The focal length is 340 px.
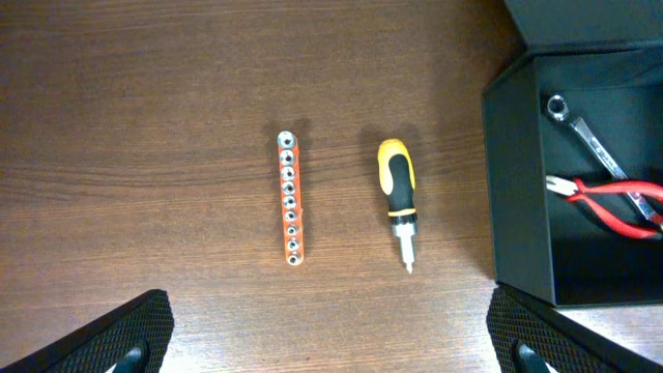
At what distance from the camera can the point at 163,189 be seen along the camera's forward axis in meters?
0.322

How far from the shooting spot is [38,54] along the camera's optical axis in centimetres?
33.5

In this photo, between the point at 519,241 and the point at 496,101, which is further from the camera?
the point at 496,101

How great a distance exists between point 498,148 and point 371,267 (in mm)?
155

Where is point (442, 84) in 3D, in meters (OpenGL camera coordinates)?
(0.106, 0.099, -0.321)

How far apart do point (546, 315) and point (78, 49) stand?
433mm

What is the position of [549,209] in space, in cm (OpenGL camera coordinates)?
(20.1, -2.0, -30.9)

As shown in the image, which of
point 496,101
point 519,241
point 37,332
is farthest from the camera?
point 37,332

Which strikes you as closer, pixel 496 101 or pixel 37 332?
pixel 496 101

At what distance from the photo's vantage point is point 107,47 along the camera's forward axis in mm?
333

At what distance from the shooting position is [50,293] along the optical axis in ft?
1.048

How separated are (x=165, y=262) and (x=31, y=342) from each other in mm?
148

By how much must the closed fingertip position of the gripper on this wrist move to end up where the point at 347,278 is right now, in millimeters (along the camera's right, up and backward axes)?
(15, -50, -217)

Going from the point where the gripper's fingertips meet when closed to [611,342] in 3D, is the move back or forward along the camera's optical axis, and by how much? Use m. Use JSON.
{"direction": "back", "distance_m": 0.032}

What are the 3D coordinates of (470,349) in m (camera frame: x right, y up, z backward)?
(0.126, -0.148, -0.305)

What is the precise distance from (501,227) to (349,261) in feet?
0.455

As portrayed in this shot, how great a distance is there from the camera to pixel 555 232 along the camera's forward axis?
30.7 centimetres

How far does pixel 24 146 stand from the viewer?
0.329m

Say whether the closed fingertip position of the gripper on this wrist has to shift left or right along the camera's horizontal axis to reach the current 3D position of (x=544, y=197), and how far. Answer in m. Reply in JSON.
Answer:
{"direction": "right", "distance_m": 0.151}

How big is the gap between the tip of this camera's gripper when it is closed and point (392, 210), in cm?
20.7

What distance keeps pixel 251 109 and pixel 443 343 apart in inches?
11.17

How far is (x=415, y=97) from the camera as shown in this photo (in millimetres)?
321

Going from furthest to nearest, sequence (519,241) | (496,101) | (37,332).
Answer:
1. (37,332)
2. (496,101)
3. (519,241)

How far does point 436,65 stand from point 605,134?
17.0 centimetres

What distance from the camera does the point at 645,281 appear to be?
282mm

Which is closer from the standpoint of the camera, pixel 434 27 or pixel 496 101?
pixel 496 101

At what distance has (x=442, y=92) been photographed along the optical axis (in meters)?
0.320
